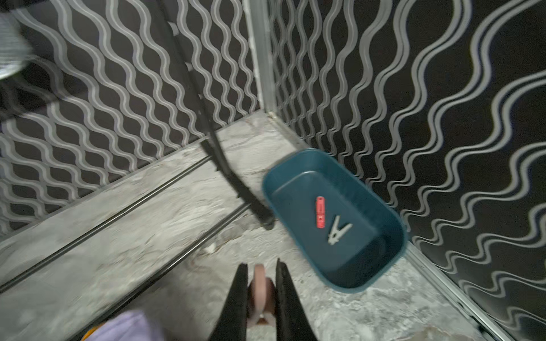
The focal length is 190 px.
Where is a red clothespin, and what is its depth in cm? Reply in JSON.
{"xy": [320, 212], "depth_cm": 39.5}
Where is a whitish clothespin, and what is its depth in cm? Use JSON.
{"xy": [339, 232], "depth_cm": 37.0}
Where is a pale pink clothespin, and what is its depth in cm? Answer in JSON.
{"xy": [260, 283], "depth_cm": 7.4}
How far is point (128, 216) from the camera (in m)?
0.48
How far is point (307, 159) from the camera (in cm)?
45.2
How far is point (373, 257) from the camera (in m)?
0.34
